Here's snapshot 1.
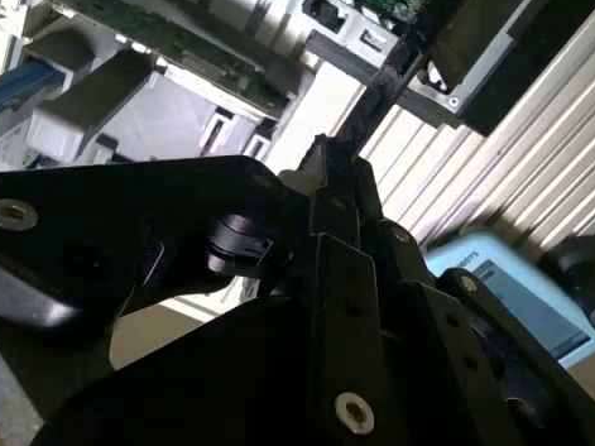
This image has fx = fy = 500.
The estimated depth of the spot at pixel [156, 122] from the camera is 42.8 centimeters.
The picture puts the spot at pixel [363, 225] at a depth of 12.9 centimeters.
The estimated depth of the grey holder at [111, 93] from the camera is 34.0 centimeters.
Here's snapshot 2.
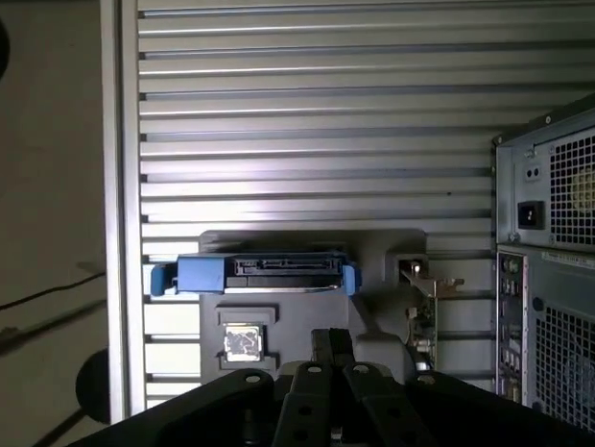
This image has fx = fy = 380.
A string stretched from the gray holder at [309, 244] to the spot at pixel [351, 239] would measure 4.1 centimeters.
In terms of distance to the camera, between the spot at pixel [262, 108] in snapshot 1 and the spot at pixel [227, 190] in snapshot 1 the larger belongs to the spot at pixel [262, 108] in snapshot 1.
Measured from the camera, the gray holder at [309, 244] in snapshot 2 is 36.7 centimeters away.
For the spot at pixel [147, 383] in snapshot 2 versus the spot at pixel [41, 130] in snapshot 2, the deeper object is the spot at pixel [41, 130] in snapshot 2.
